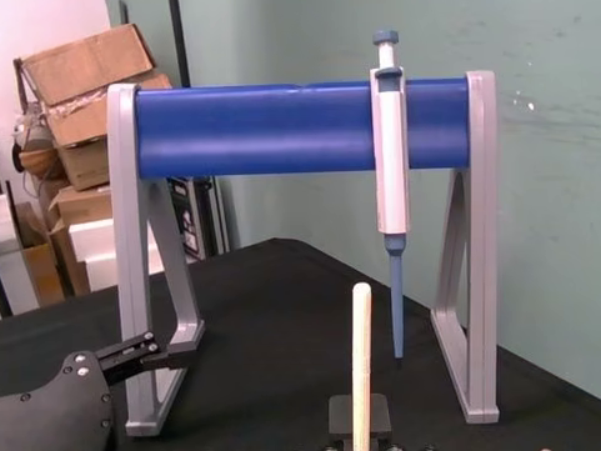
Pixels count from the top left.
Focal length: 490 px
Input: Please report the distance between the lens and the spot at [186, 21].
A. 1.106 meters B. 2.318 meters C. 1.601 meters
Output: C. 1.601 meters
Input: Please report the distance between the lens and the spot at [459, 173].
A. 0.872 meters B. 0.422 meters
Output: B. 0.422 meters
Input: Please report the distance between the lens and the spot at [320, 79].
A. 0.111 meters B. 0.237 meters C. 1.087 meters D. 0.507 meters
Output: C. 1.087 meters
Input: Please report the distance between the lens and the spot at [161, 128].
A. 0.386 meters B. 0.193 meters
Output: A. 0.386 meters
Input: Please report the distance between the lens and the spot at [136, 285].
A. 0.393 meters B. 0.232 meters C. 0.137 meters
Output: A. 0.393 meters
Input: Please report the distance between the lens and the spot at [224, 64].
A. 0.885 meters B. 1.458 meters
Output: B. 1.458 meters
